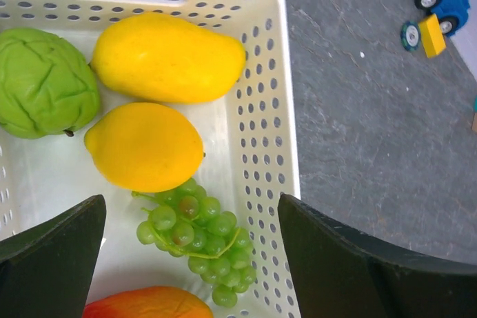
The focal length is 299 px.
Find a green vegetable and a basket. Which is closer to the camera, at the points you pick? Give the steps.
Green vegetable: at (39, 82), depth ≈ 16.8 cm
Basket: at (288, 138), depth ≈ 22.4 cm
Comparison: 16.8 < 22.4
Closer: green vegetable
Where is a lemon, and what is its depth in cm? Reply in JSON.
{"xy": [143, 146], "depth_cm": 20.2}
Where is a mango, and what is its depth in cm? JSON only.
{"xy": [167, 58], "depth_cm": 21.0}
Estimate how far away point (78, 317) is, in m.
0.12
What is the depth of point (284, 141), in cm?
22.8
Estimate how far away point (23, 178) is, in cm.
22.4
